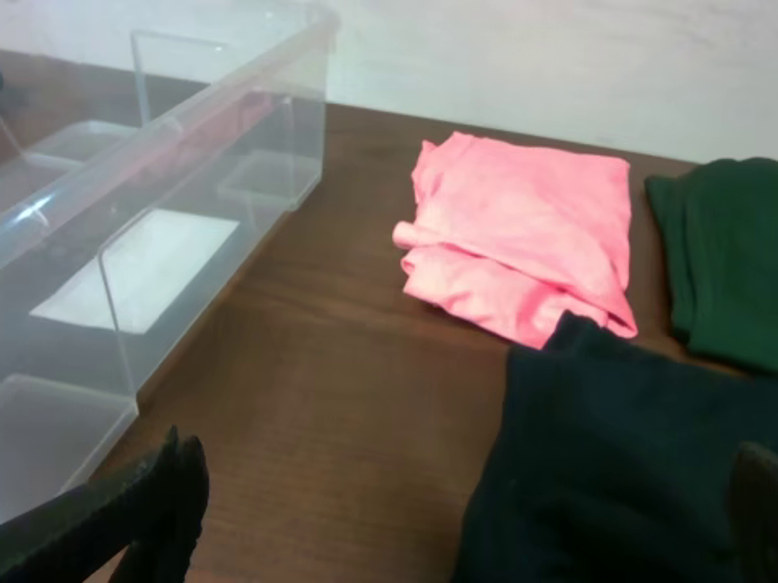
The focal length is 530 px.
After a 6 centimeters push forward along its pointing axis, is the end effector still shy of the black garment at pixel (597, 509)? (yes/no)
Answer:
Yes.
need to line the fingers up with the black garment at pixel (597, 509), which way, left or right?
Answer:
Pretty sure it's right.
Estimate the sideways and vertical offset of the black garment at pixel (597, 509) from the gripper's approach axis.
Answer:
It's 5.5 centimeters right and 10.6 centimeters down in the gripper's frame.
